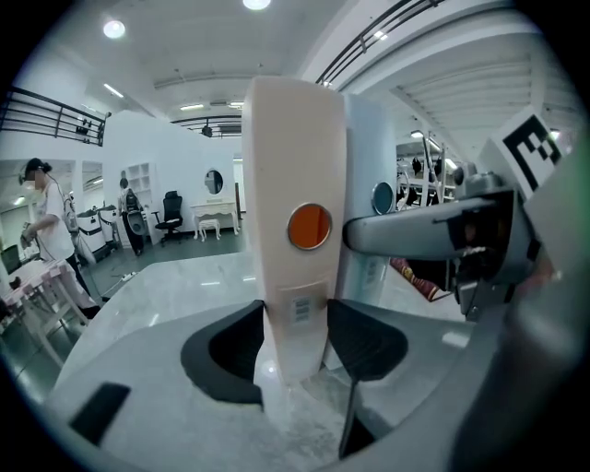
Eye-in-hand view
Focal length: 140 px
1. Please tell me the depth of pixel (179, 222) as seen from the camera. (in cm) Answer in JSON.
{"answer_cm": 252.8}
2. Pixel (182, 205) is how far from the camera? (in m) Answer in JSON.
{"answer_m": 2.689}
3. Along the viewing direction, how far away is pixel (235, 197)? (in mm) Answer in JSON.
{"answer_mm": 3113}
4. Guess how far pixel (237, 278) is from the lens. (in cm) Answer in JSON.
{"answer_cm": 39.8}
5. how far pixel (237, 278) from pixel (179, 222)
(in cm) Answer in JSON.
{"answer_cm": 318.4}
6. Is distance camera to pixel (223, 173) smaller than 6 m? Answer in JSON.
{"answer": true}
